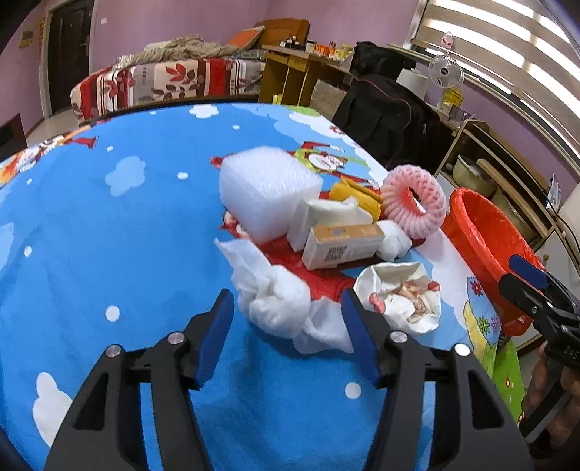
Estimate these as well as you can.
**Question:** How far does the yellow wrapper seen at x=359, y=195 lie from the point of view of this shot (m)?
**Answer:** 0.222

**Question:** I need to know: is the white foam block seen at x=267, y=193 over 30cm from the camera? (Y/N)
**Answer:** N

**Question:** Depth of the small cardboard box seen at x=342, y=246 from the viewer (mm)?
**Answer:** 171

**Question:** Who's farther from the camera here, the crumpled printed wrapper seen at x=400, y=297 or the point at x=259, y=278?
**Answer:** crumpled printed wrapper seen at x=400, y=297

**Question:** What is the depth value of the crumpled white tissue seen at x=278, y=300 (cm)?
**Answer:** 11.9

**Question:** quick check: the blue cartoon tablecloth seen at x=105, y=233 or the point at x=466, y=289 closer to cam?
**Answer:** blue cartoon tablecloth seen at x=105, y=233

